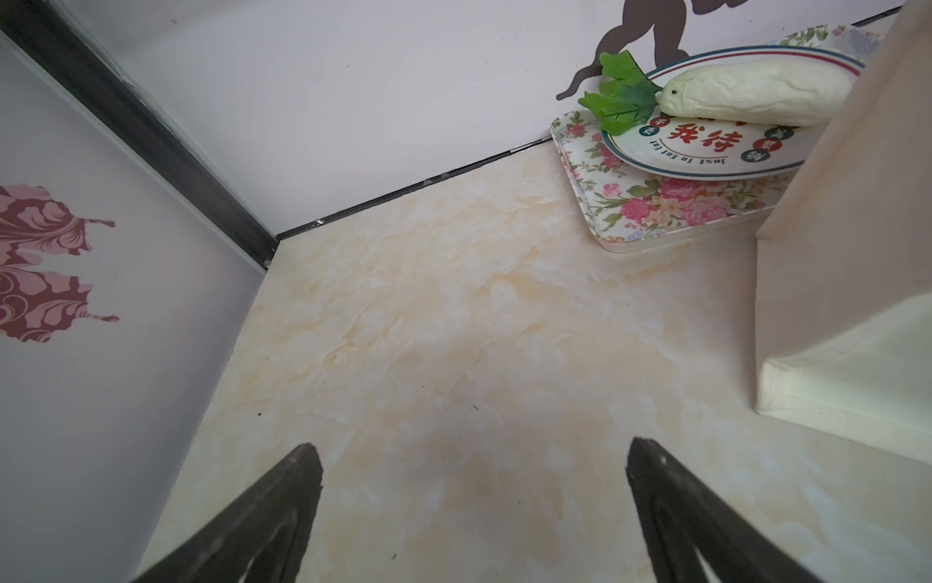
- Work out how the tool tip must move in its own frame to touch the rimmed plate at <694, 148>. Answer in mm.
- 203 mm to the right, 54 mm up and 250 mm forward
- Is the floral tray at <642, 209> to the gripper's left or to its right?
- right
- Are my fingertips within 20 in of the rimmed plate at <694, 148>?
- yes
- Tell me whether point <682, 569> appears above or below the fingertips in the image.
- below
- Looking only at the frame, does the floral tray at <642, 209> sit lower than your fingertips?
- no
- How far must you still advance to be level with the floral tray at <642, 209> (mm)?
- 213 mm
